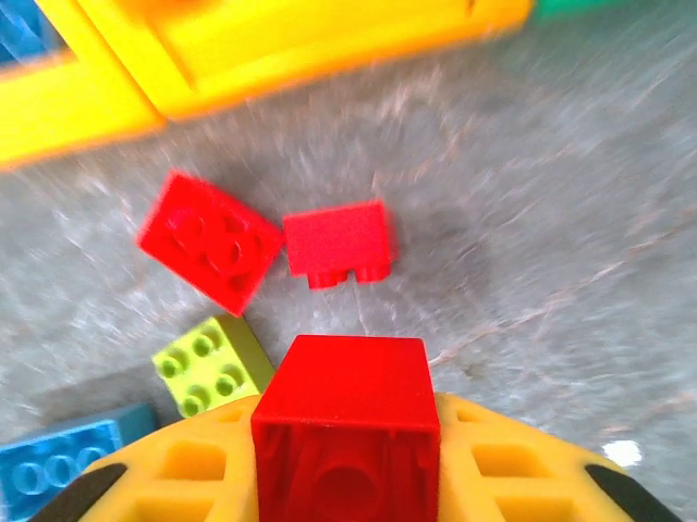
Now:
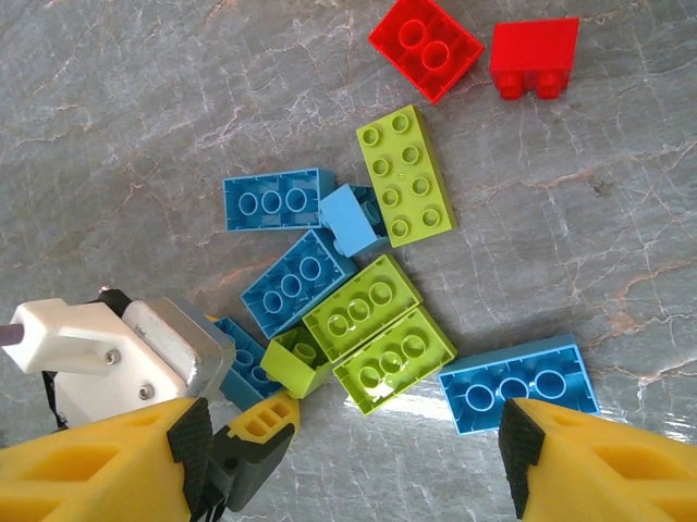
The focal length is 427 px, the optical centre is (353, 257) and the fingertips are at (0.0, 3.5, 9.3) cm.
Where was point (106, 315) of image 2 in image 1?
out of view
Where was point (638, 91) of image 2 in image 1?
[478, 251]
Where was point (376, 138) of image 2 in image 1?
[178, 369]
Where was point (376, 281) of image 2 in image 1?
out of view
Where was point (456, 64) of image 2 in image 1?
[254, 262]
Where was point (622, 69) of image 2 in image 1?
[452, 228]
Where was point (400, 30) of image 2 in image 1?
[174, 229]
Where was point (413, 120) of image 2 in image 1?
[219, 335]
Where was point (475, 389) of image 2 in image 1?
out of view
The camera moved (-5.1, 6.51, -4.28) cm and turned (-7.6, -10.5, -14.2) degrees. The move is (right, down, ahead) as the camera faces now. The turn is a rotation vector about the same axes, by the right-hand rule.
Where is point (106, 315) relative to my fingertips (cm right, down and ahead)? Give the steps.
In image 1: out of view, so can't triangulate
Depth ≈ 16.1 cm
Right of the camera = (x - centre x) * depth / focal length = (106 - 353) * 16.1 / 427 = -9.3 cm
Down from the camera = (y - centre y) * depth / focal length = (315 - 257) * 16.1 / 427 = 2.2 cm
From the fingertips = (right, down, depth) - fingertips = (-9.3, 2.2, 16.1) - (0.0, 3.5, 9.3) = (-9.3, -1.3, 6.8) cm
Between the fingers? no
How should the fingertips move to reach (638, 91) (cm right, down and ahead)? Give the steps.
In image 1: (478, 251)
Lens distortion: small
Without the rotation = (478, 251) rotated by (7.6, 10.5, 14.2) degrees = (574, 236)
Shift in y = 236 - 91 = 145 px
Pixels from centre = 236 - 257 = -21 px
Depth = (focal length * move down - pixels from centre * move ahead) / shift = (427 * 6.51 - (-21) * (-4.28)) / 145 = (2779.77 - 89.88) / 145 = 2689.89 / 145 = 18.6 cm
Right of the camera ≈ 12.6 cm
Down from the camera ≈ -7.3 cm
From the fingertips = (right, down, depth) - fingertips = (12.6, -7.3, 18.6) - (0.0, 3.5, 9.3) = (12.6, -10.8, 9.3) cm
Between the fingers? no
